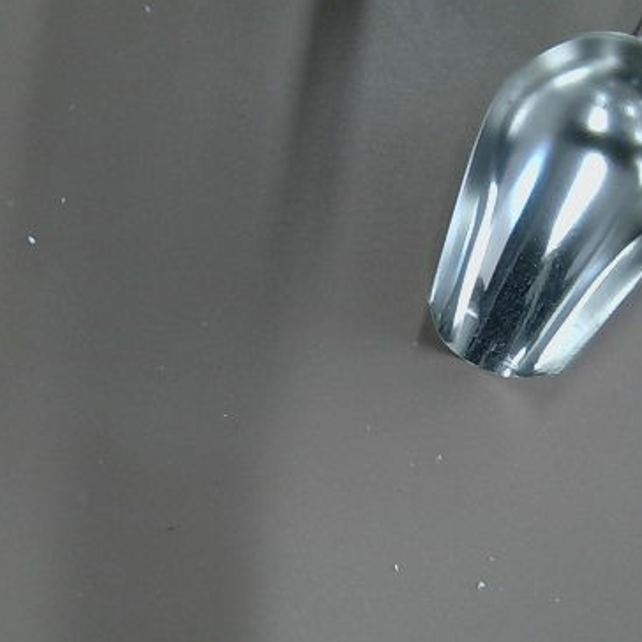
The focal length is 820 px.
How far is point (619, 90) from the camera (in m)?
0.346
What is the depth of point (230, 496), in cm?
37.9
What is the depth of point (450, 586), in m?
0.383
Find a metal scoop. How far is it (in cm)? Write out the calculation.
Position in the image: (568, 210)
Edges: (514, 377), (635, 34)
Apparent span = √((635 − 514)² + (377 − 34)²) = 364 px
True span ≈ 14.8 cm
Depth = focal length × true span / apparent span = 820 × 14.8 / 364 = 33.3 cm
